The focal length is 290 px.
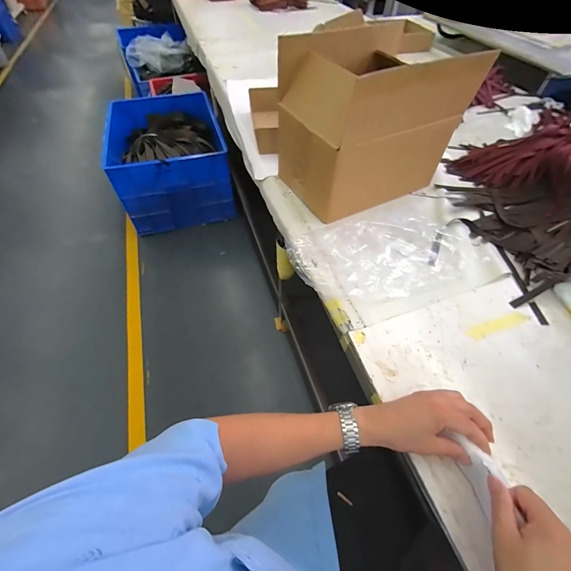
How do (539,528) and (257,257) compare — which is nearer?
(539,528)

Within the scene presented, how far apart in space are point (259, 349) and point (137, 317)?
625 mm

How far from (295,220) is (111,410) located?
1.599 meters

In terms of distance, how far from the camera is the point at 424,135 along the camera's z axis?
0.665 metres

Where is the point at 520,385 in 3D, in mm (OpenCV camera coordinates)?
(403, 171, 496)

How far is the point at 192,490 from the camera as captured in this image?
0.279 meters

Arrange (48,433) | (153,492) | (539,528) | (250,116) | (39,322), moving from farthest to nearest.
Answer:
(39,322), (48,433), (250,116), (539,528), (153,492)

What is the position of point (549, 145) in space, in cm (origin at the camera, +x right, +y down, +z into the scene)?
(73.0, -38.6, 79.8)

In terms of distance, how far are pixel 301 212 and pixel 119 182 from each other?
3.945ft

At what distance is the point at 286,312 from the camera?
126.0 centimetres

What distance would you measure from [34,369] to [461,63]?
2.100 m

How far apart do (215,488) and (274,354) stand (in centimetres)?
100.0

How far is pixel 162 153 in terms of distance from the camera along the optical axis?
178.2cm

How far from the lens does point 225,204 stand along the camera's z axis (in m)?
1.778

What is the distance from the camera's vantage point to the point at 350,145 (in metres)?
0.577

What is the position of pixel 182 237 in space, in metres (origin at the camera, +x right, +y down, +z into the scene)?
(-0.628, -0.294, 1.771)

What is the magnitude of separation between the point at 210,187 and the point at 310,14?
1.569m

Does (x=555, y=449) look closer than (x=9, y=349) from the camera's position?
Yes

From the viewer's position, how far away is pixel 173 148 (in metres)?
1.762

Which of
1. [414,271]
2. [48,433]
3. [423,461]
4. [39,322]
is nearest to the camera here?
[423,461]

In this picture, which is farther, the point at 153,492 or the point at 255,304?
the point at 255,304

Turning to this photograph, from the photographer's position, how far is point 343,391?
1145 mm

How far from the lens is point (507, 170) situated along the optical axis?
81.0 cm
